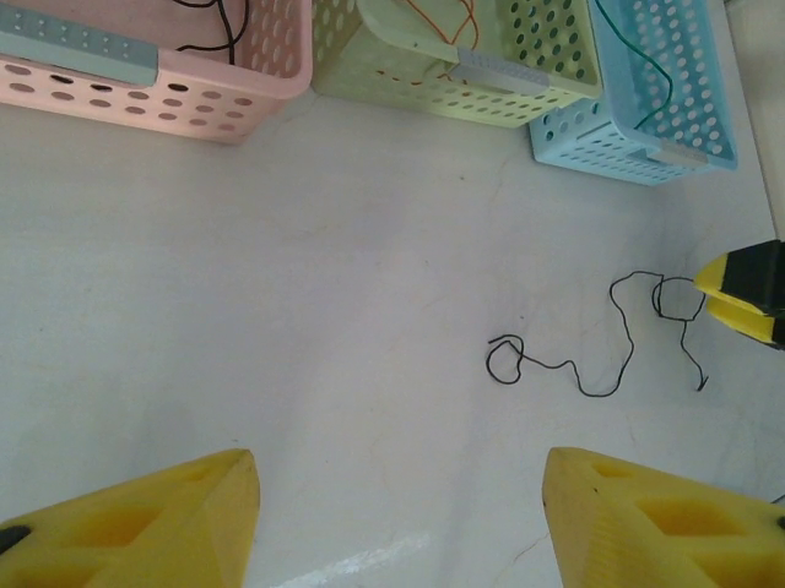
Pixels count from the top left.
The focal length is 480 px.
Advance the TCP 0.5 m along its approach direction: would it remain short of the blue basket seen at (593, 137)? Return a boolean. false
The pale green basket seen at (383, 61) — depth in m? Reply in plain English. In camera coordinates, the pale green basket seen at (383, 61) has a depth of 0.280 m.
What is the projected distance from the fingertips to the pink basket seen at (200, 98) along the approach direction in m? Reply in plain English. Along where the gripper points, the separation between its tips and the pink basket seen at (200, 98) is 0.169 m.
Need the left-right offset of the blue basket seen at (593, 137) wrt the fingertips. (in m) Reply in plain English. The off-center distance of the blue basket seen at (593, 137) from the gripper centerline is 0.149 m right.
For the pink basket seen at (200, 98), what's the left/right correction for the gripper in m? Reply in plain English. To be in line with the pink basket seen at (200, 98), the fingertips should slide 0.092 m left.
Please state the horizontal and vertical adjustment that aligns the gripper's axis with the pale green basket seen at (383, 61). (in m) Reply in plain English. In the wrist camera view, aligning the jaws with the pale green basket seen at (383, 61) takes a move of 0.009 m left and 0.073 m up.
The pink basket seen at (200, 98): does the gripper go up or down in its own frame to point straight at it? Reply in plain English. To aim directly at the pink basket seen at (200, 98), the end effector must shift, in its own frame, up.
